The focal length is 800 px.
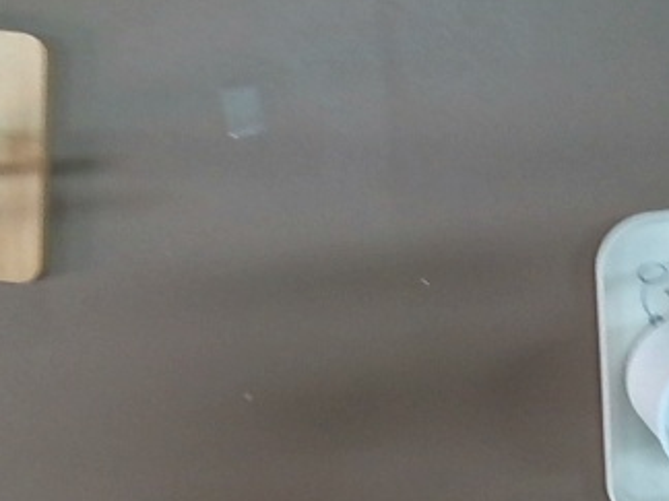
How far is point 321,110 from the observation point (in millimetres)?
522

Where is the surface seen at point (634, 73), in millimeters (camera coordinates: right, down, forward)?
(187, -110, 510)

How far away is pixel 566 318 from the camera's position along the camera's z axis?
1.747 ft

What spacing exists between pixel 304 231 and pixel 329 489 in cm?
18.4

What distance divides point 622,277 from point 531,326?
2.62 inches

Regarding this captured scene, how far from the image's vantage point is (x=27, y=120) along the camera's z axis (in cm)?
52.5

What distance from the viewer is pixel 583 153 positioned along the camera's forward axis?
518 millimetres

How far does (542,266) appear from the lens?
529 millimetres

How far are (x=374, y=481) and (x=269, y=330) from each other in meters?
0.13

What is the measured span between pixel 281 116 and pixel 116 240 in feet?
0.45

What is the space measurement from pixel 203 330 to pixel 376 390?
0.412 feet

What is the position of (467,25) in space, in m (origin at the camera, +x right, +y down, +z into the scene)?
(0.083, -0.138, 0.511)

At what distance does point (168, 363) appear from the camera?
0.55m

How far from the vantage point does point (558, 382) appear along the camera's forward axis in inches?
21.18

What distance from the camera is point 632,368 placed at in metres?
0.53

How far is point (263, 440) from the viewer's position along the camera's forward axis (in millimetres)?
553

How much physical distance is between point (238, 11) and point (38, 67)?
13.2 cm

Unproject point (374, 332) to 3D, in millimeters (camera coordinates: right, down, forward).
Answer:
(27, 57, 540)
